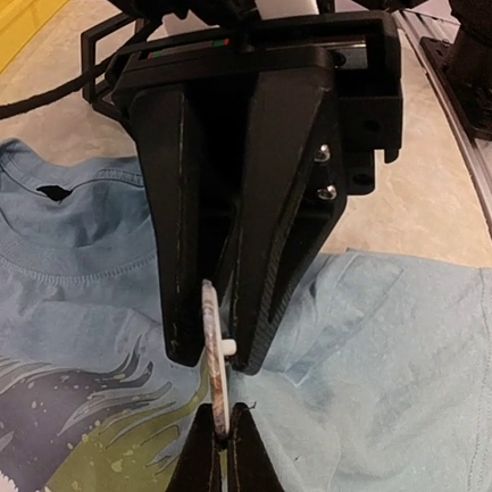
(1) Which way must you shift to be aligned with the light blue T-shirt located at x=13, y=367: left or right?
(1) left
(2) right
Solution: 1
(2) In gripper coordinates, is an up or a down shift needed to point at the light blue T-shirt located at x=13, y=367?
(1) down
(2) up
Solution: 1
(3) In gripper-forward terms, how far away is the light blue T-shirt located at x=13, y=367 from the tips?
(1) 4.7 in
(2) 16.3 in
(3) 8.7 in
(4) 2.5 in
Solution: 4
